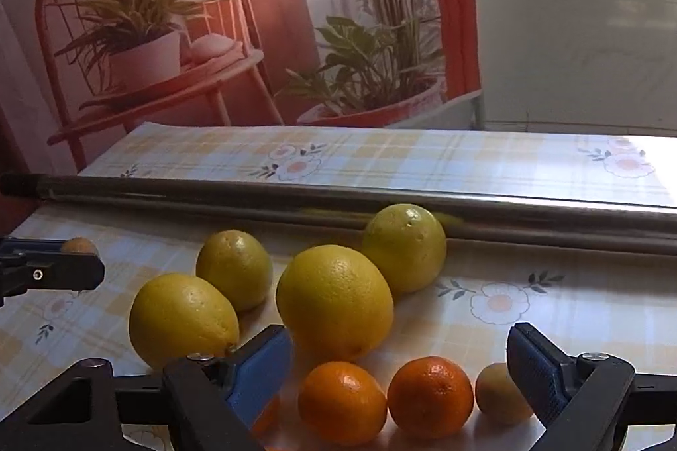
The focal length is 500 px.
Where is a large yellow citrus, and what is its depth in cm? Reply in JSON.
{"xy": [334, 301], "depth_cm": 21.6}
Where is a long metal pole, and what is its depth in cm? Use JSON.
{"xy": [644, 229], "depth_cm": 25.3}
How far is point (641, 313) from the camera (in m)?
0.23
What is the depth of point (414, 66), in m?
1.06
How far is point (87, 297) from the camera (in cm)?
31.6
